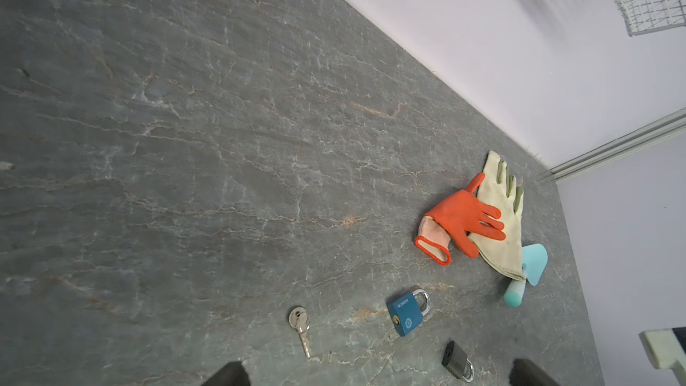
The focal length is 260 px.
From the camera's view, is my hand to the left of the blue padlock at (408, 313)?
yep
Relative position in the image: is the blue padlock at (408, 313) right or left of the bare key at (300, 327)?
right
